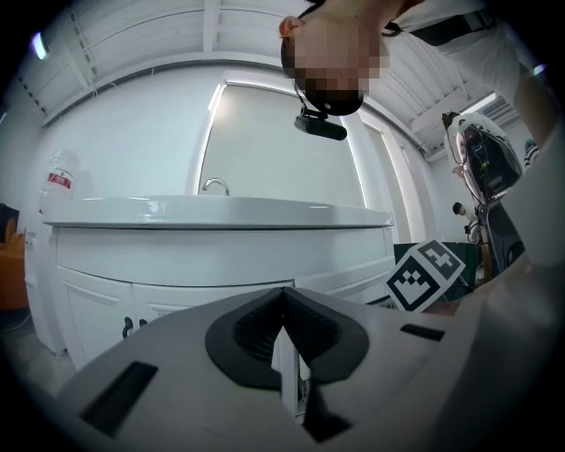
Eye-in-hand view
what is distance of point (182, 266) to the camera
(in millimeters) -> 177
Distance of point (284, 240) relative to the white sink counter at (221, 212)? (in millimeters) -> 118
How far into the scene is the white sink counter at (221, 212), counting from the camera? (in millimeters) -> 192
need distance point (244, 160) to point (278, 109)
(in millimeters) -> 826
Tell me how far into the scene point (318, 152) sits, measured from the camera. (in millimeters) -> 1209
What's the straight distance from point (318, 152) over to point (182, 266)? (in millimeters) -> 1404
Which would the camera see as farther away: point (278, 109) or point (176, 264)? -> point (278, 109)
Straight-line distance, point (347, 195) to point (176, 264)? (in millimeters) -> 1361
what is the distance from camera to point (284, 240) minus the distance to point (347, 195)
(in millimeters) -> -968
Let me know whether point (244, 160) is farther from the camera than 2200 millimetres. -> no
